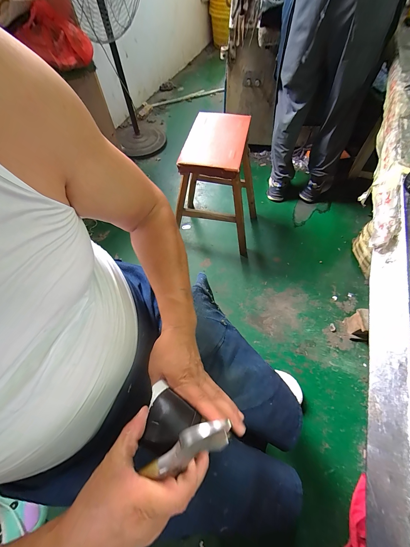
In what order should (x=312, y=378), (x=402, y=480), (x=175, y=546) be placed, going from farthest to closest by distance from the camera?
(x=312, y=378) → (x=175, y=546) → (x=402, y=480)

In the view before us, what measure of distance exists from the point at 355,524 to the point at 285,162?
4.798ft

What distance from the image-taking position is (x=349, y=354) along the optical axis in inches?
37.41

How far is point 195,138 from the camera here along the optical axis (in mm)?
908

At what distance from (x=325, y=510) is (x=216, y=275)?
910mm

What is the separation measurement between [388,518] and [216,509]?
0.756 feet

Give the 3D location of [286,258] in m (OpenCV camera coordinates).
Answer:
(0.426, -0.080, 1.199)

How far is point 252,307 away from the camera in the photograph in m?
1.06

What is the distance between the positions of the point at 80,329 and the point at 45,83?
0.762ft

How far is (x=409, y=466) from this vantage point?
0.760 feet

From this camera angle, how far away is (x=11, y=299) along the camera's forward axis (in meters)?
0.19

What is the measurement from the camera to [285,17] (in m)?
0.88

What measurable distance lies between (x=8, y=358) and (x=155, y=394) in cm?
15.7

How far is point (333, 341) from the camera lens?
0.98 metres

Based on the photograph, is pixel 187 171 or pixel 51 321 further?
pixel 187 171

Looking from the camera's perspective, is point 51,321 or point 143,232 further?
point 143,232

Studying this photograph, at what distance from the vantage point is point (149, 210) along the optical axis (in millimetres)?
352

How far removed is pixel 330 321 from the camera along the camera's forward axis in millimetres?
1025

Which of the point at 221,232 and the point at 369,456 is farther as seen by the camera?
the point at 221,232

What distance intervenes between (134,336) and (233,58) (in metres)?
1.66

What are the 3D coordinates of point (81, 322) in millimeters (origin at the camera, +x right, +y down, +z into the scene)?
(-144, 57, 267)

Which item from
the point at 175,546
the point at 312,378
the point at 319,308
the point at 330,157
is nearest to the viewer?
the point at 175,546

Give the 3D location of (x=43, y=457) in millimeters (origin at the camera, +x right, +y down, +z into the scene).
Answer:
(-184, 209, 260)
